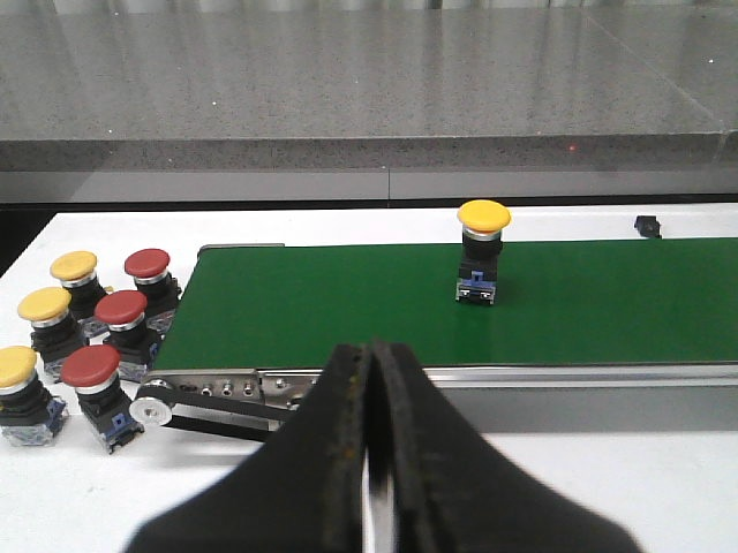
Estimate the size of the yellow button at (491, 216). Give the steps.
True span ≈ 3.7 cm
Edges: (458, 216), (510, 216)
Span in the image = 510 - 458 = 52 px
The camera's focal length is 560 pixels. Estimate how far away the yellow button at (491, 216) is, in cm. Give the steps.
Distance = focal length × true span / span in the image = 560 × 3.7 / 52 = 39.8 cm
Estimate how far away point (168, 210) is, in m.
0.714
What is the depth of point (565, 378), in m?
0.393
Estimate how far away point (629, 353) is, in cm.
39.6
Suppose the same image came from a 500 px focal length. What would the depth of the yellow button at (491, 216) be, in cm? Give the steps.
Distance = focal length × true span / span in the image = 500 × 3.7 / 52 = 35.6 cm
